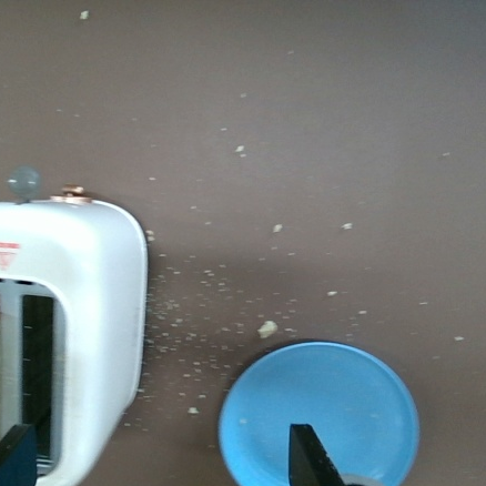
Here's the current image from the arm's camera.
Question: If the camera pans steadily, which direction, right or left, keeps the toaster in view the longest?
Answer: left

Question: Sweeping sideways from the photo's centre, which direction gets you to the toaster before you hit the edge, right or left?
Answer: left

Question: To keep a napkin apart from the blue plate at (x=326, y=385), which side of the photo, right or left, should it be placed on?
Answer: left

